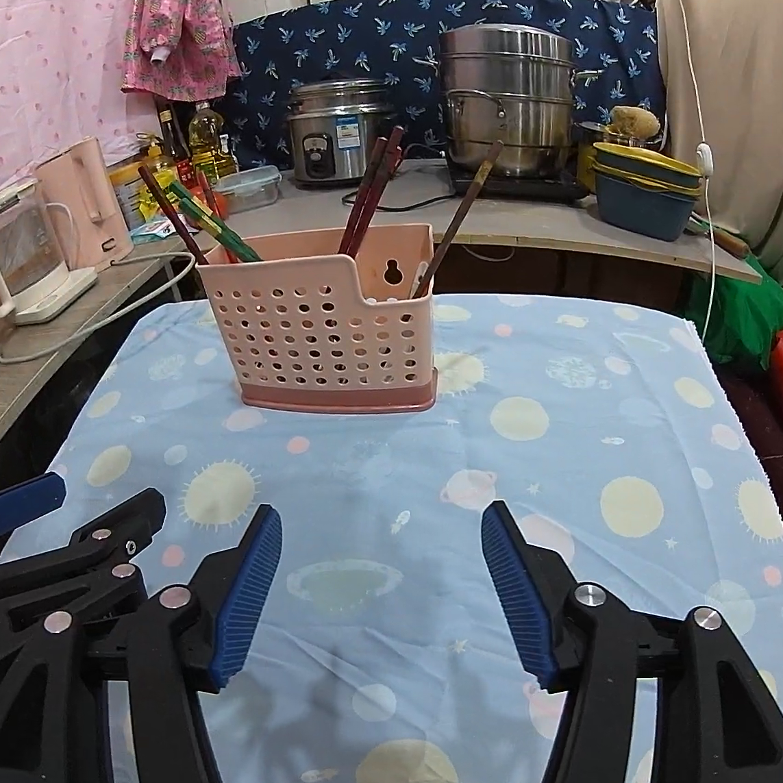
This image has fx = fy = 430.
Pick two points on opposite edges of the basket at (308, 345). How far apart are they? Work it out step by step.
Actual size: about 15.8 cm
Edges: (314, 230), (323, 411)
Size in the image = sqrt((323 - 314)^2 + (411 - 230)^2) = 181 px
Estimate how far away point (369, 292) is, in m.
0.358
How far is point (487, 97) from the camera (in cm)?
60.1
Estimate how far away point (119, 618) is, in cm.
7.2
